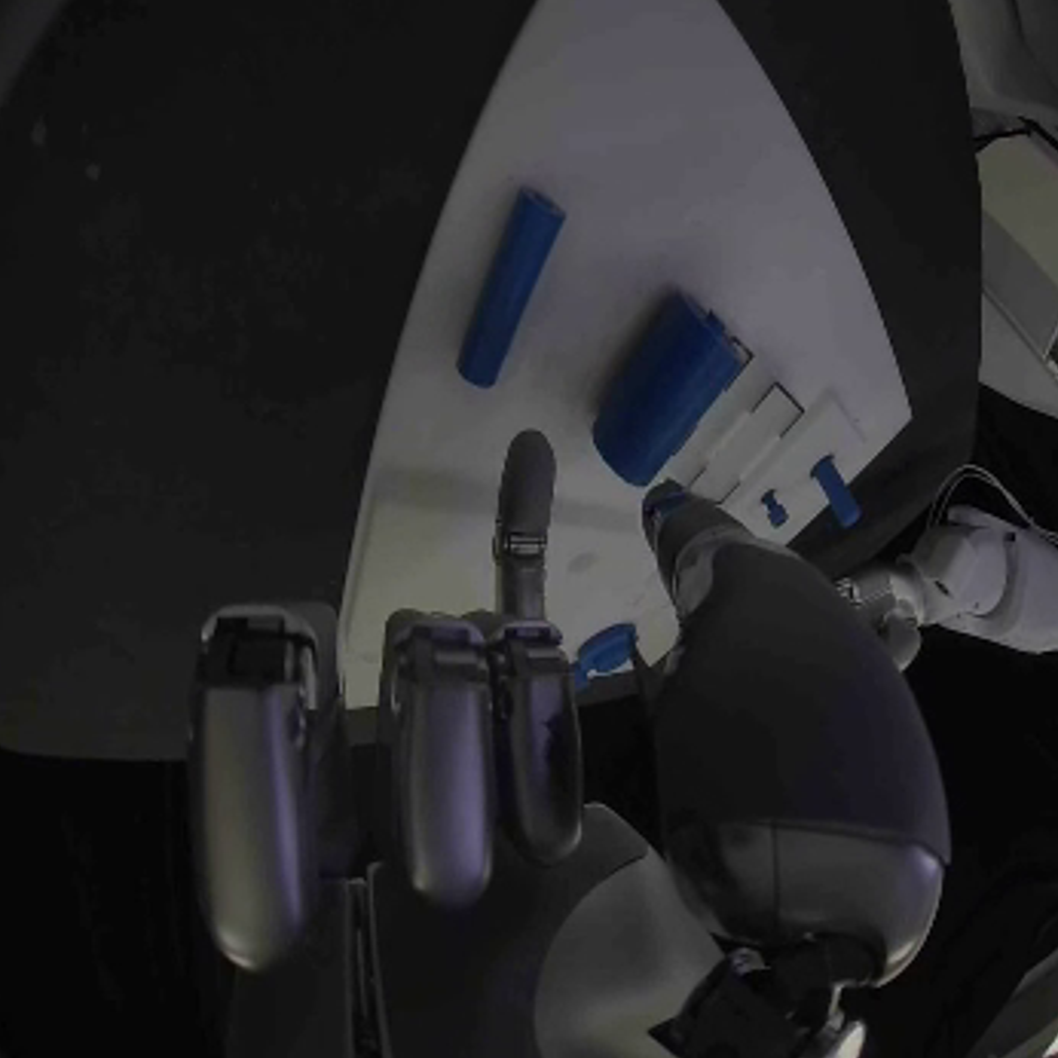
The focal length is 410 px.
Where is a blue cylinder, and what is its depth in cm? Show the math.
Position in the image: (533, 221)
Edge pixels: (471, 380), (544, 198)
Size in the image = √((544 - 471)² + (380 - 198)²) = 196 px
Actual size ≈ 5.5 cm
Distance = focal length · actual size / size in the image = 410 · 5.5 / 196 = 11.5 cm
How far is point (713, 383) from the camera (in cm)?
14.5
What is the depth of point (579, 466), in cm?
20.6
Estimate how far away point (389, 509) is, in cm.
17.6
